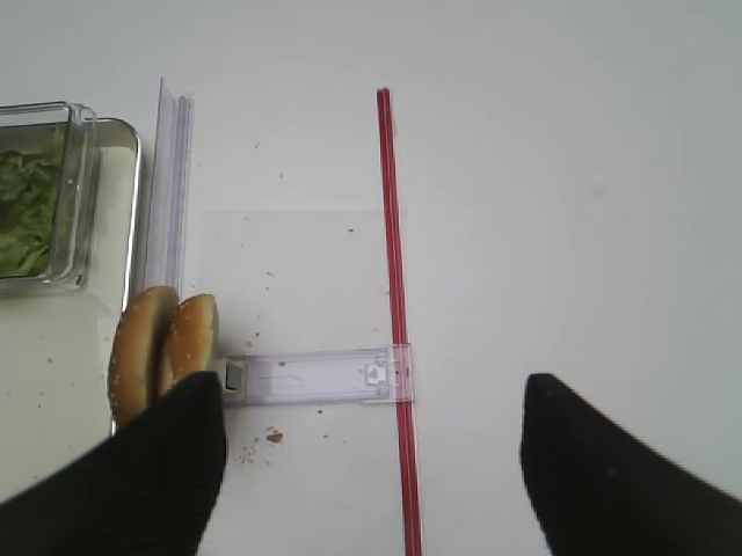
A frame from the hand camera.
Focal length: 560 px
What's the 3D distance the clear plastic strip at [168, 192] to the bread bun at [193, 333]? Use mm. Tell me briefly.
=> About 165 millimetres.
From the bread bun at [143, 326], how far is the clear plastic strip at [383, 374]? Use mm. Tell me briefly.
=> Around 158 millimetres, point to point.
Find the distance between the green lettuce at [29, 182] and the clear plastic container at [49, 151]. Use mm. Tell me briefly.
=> That's roughly 27 millimetres.
